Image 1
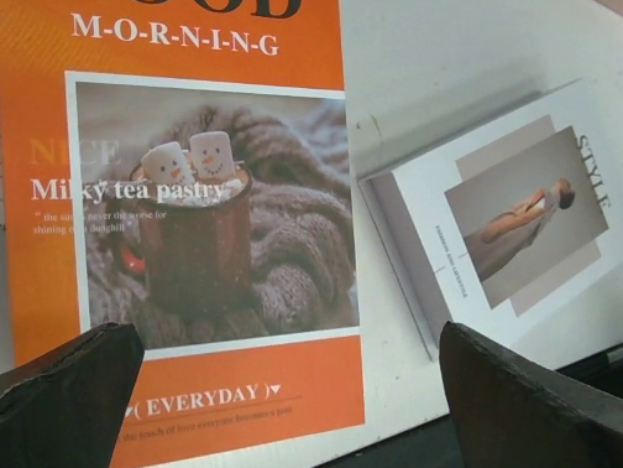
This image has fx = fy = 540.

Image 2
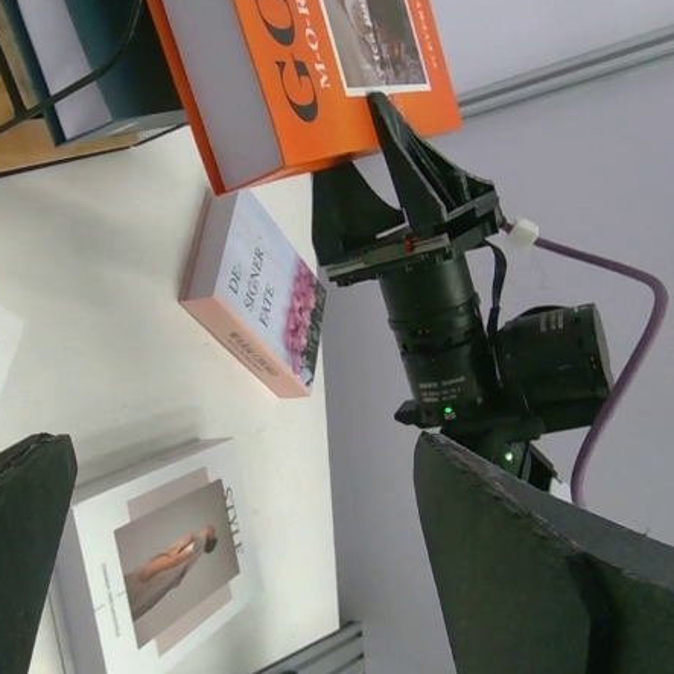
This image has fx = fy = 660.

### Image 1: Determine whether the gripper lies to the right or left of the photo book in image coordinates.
left

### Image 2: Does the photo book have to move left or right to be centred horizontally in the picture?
right

